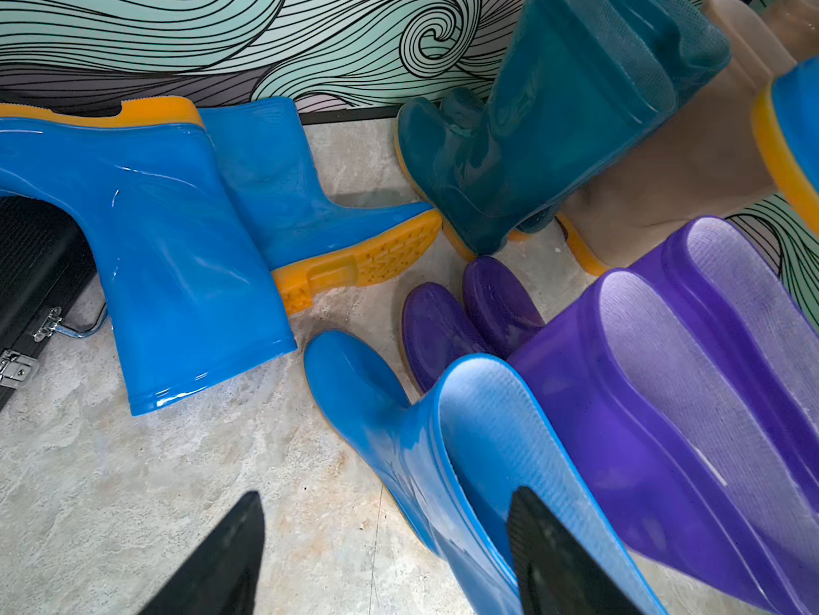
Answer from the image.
**Question:** If a bug swapped left and right in a detector, which object would it wrongly call the left one, the blue boot seen at (124, 170) or the dark teal boot seen at (582, 91)?
**Answer:** The dark teal boot.

**Question:** After a horizontal flip of the image, would the blue boot seen at (124, 170) sit on the right side of the dark teal boot seen at (582, 91)?
**Answer:** Yes.

